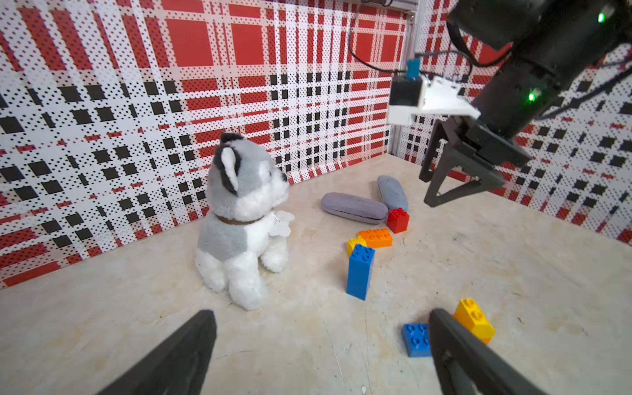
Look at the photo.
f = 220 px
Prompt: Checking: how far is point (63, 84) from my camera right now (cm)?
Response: 34.4 centimeters

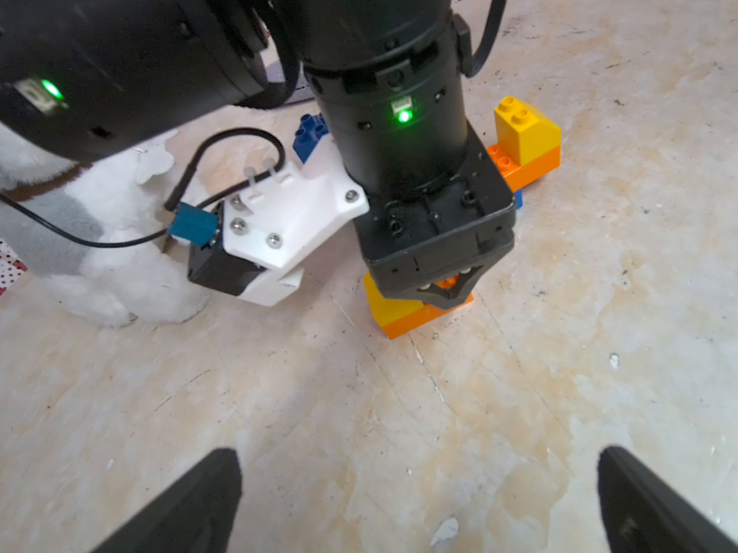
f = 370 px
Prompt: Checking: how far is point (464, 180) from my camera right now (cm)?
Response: 15.3 centimeters

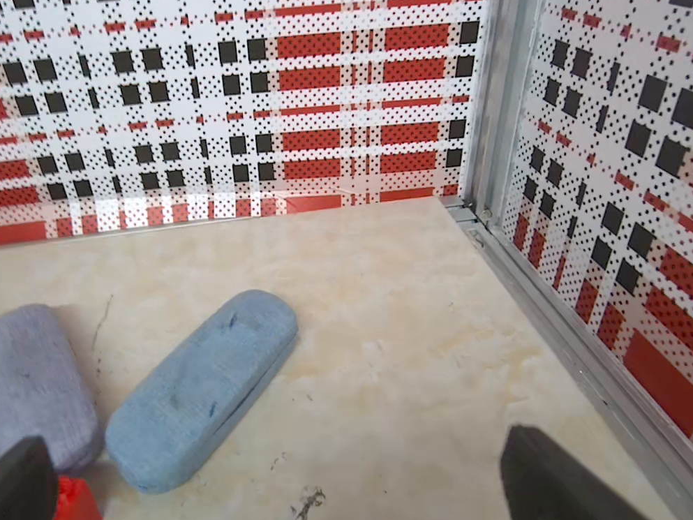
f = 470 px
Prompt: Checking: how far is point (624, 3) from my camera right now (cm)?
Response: 37.3 centimeters

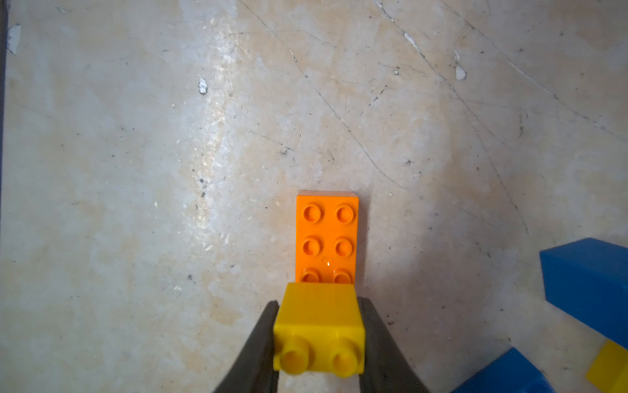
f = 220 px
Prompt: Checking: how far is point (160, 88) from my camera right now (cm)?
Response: 12.4 centimeters

